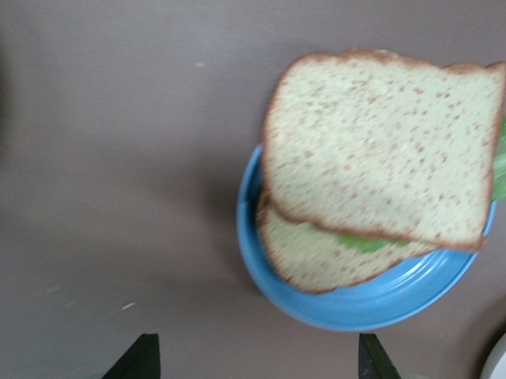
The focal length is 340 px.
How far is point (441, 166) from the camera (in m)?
0.224
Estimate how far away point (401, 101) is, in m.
0.209
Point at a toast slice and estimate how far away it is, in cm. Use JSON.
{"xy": [380, 138], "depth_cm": 21.4}
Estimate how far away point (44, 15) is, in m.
0.198
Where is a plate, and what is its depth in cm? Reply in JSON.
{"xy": [384, 301], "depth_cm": 28.9}
